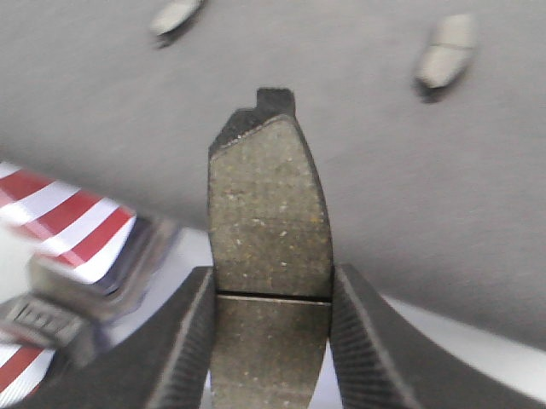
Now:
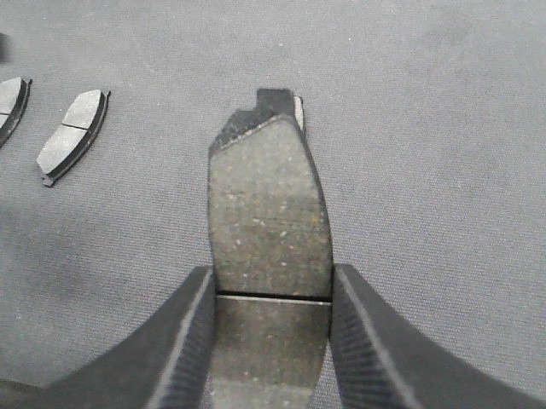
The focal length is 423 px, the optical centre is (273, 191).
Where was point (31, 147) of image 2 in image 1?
[210, 35]
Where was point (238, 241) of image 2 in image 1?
moved
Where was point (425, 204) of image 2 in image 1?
out of view
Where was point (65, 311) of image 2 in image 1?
hidden
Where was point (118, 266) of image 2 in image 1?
hidden
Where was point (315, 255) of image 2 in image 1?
moved
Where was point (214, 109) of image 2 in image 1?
[381, 20]
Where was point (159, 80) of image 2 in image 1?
out of view
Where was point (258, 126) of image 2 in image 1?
moved
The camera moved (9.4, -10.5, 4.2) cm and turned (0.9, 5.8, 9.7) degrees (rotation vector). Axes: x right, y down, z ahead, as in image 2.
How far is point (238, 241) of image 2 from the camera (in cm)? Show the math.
In image 1: it moved, so can't triangulate
Estimated depth ≈ 11.5 cm
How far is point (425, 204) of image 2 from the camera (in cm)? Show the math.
In image 1: out of view, so can't triangulate
Estimated depth ≈ 34.6 cm
